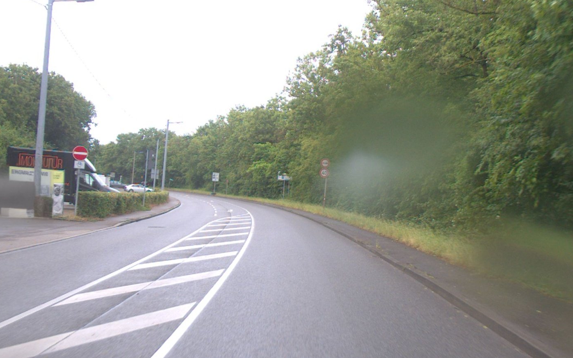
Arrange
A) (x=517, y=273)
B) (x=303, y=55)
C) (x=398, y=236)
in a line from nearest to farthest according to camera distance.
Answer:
(x=517, y=273) → (x=398, y=236) → (x=303, y=55)

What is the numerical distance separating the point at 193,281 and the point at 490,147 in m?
7.62

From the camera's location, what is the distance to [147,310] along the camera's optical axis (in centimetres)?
867

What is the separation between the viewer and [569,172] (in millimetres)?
12865

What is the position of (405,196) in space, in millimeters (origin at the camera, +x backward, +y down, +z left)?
(-27961, 720, -5065)

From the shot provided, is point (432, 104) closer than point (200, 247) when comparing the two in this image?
No

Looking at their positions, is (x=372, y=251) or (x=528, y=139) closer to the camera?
(x=528, y=139)

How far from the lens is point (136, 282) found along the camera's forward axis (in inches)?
451

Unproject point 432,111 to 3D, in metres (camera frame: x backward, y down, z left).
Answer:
(-28.32, -2.78, -6.29)

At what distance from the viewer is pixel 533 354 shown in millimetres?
6282

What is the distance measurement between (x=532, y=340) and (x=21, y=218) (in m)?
25.0

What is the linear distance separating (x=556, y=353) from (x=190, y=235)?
743 inches

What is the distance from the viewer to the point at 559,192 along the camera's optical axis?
13.0 metres

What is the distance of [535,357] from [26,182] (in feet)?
83.4

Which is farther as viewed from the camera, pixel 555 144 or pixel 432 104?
pixel 432 104

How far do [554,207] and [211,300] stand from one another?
8.30 m

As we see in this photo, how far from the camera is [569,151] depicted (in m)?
10.8

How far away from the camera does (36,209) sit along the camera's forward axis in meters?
28.0

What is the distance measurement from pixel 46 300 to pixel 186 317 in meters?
2.50

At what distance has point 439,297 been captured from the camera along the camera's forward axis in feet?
33.2

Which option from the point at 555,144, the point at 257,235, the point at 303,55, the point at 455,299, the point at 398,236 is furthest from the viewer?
the point at 303,55

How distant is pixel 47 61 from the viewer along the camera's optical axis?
29.2 metres

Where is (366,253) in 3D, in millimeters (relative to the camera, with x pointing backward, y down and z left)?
(-17676, 1907, -2133)
